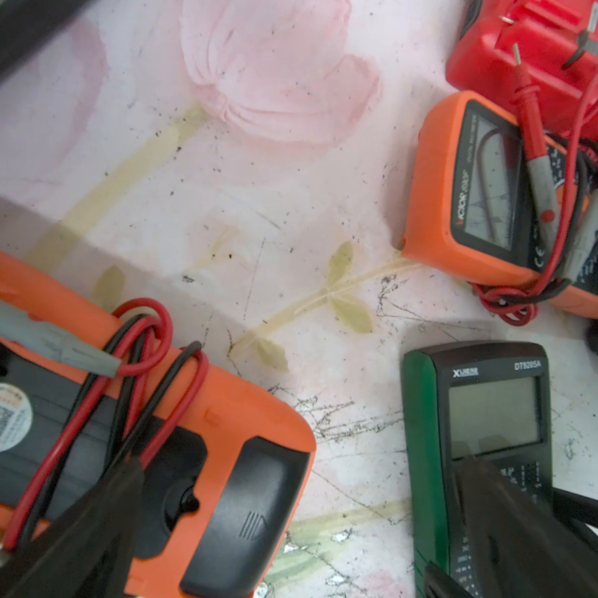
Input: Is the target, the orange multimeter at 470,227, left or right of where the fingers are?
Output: right
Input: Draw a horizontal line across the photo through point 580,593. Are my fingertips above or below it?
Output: above
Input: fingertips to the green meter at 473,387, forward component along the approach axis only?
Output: 7.5 cm
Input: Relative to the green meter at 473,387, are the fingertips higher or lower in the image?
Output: lower
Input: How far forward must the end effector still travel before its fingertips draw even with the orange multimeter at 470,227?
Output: 9.2 cm
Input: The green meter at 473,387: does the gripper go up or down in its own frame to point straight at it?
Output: down
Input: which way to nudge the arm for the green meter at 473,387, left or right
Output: right
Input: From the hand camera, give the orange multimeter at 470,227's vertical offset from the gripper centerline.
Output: up: 4.1 cm
